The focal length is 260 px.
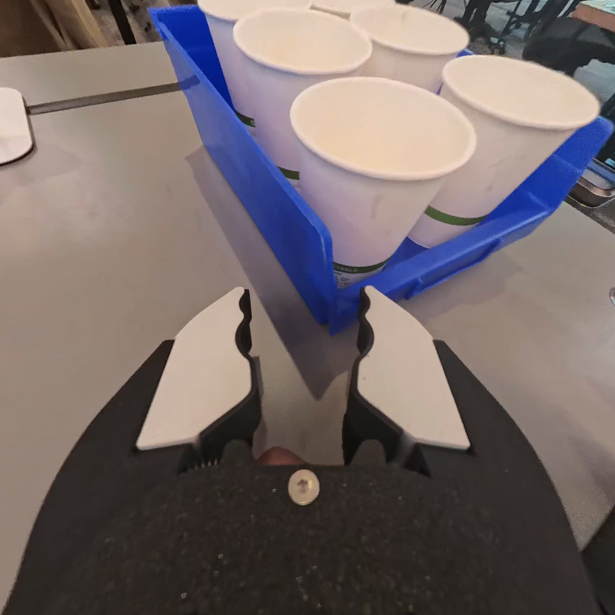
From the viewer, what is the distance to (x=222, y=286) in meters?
0.204

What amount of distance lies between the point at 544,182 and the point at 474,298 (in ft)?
0.319

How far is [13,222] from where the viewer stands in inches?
8.70

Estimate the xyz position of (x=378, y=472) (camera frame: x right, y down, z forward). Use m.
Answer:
(0.014, 0.033, 0.051)

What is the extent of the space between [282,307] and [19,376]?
0.557 ft

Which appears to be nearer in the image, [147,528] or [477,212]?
[147,528]

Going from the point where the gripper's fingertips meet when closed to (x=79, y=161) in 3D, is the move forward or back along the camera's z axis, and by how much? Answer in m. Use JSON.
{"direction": "forward", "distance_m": 0.124}

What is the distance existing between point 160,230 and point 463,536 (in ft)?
0.869

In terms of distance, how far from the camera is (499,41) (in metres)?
2.636

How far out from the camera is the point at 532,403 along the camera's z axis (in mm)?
174

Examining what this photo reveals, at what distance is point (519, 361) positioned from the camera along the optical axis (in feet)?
0.619

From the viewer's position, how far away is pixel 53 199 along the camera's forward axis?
0.780ft

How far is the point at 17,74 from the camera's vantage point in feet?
1.134

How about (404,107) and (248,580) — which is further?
(404,107)

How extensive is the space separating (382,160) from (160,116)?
0.328 metres

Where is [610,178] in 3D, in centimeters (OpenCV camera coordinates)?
(120.4, -51.1, 102.6)

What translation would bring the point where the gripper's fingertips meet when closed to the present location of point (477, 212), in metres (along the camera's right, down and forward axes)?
(0.129, -0.062, 0.051)

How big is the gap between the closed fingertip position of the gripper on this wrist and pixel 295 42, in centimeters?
16.3

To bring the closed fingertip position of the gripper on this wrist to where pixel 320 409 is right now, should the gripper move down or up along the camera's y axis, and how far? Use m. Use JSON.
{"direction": "down", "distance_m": 0.074}

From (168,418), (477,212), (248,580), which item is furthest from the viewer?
(477,212)

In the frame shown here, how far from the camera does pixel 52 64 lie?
0.366 m

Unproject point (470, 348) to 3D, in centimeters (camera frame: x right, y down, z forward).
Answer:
(12.1, 3.0, 19.2)

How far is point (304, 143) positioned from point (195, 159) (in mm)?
228

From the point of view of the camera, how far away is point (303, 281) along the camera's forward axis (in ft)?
0.550

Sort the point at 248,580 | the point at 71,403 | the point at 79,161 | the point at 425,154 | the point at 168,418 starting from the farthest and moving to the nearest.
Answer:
the point at 79,161 → the point at 71,403 → the point at 425,154 → the point at 168,418 → the point at 248,580

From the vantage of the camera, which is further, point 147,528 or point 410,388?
point 410,388
